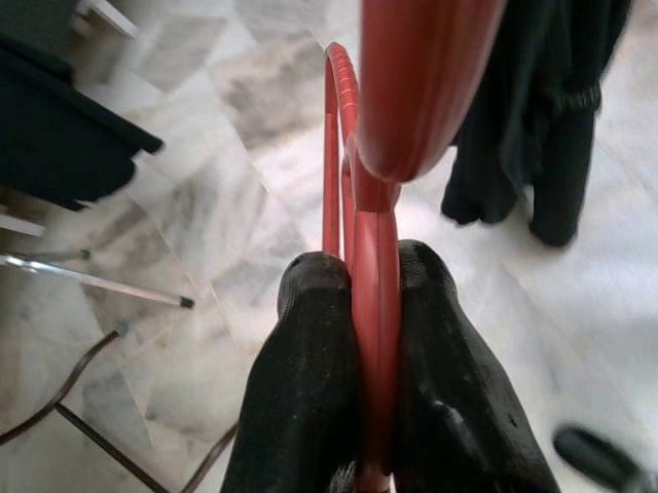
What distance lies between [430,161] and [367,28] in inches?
0.89

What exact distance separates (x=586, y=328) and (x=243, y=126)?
0.885 m

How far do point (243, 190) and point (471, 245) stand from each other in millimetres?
556

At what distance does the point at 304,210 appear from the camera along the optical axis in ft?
3.128

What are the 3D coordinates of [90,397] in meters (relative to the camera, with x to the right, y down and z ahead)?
(-0.617, 0.385, 1.047)

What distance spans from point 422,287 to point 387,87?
3.3 centimetres

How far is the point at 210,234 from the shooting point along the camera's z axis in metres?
1.031

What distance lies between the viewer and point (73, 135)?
31.85 inches

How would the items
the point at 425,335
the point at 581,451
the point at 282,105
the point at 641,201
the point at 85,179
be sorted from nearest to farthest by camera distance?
the point at 425,335
the point at 581,451
the point at 641,201
the point at 85,179
the point at 282,105

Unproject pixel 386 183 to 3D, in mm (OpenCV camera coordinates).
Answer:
(9, -10, 68)

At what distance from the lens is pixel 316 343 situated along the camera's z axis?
0.061 meters

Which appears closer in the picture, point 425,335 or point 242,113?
point 425,335

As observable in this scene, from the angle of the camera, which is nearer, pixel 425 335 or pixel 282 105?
pixel 425 335

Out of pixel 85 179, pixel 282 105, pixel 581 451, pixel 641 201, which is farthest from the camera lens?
pixel 282 105

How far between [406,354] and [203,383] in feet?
3.192

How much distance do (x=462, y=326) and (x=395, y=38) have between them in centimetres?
4.4

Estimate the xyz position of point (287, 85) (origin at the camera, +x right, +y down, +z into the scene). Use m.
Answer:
(-0.118, -0.410, 1.052)

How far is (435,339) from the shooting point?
0.061 metres

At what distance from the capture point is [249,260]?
0.974 metres

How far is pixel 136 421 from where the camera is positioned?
38.49 inches

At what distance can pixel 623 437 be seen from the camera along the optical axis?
25.21 inches

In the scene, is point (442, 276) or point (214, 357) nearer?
point (442, 276)

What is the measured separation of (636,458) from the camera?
0.625 meters
